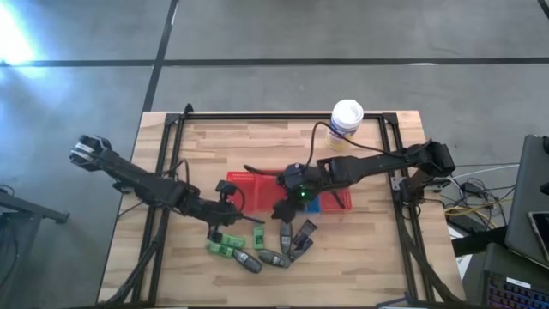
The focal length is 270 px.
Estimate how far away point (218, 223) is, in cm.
82.3
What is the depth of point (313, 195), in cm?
73.3
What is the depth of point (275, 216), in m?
0.79
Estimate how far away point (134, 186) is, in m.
0.85
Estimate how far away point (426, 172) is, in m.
0.67
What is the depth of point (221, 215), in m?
0.77
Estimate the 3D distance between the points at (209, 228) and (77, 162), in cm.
39.3
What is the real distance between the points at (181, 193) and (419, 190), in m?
0.72
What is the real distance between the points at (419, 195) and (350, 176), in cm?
37.1
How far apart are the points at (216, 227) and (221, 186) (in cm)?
12.1
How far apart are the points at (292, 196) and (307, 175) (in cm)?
12.2
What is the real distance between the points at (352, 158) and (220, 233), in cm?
43.2
